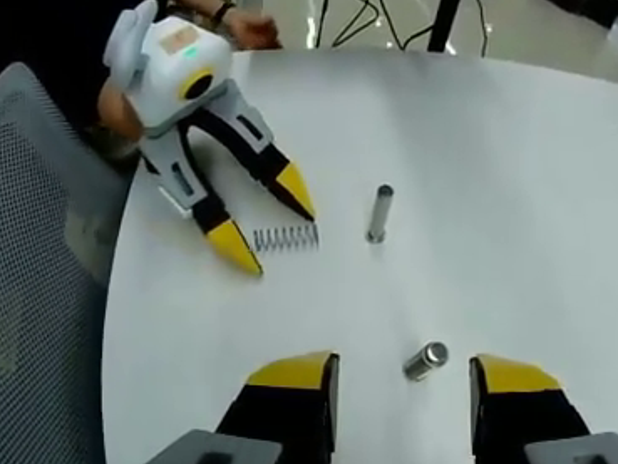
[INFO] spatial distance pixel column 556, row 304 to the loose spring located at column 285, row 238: 9.5 inches
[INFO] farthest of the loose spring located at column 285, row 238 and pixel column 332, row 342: the loose spring located at column 285, row 238
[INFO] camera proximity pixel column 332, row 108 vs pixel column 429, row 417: pixel column 429, row 417
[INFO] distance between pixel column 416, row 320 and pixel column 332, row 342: 2.5 inches
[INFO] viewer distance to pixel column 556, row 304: 9.8 inches
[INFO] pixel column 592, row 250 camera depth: 10.8 inches
